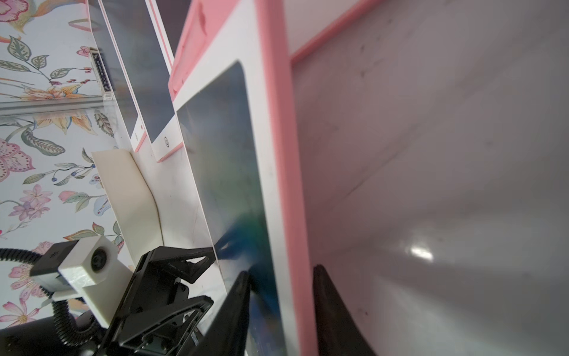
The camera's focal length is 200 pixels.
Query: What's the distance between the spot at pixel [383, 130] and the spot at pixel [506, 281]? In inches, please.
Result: The spot at pixel [506, 281] lies at a distance from the spot at pixel [383, 130] of about 2.1 in.
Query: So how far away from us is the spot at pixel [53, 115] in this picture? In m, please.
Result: Looking through the camera, the spot at pixel [53, 115] is about 0.668 m away.
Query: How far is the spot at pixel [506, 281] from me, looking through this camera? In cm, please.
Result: The estimated depth of the spot at pixel [506, 281] from the camera is 5.8 cm.
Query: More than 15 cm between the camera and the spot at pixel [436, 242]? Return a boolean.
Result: false
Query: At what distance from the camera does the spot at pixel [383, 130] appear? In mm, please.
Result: Seen from the camera, the spot at pixel [383, 130] lies at a depth of 69 mm.
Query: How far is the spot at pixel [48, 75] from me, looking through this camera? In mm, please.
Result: The z-distance from the camera to the spot at pixel [48, 75] is 549 mm.
